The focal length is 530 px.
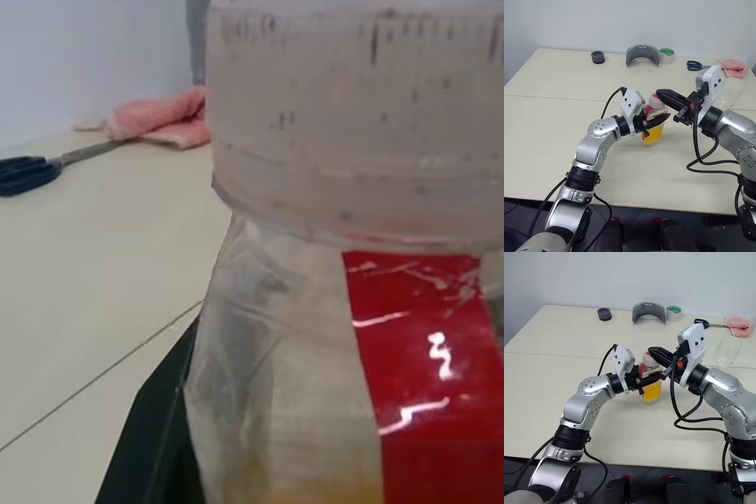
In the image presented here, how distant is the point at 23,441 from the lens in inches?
9.46

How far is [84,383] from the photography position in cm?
27.0

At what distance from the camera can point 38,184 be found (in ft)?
1.688

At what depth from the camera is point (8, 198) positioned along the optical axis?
1.628ft

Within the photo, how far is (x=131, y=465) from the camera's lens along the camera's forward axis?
0.063m

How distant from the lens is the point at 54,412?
0.832 feet

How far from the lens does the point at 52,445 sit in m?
0.236

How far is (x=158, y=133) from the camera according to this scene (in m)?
0.615
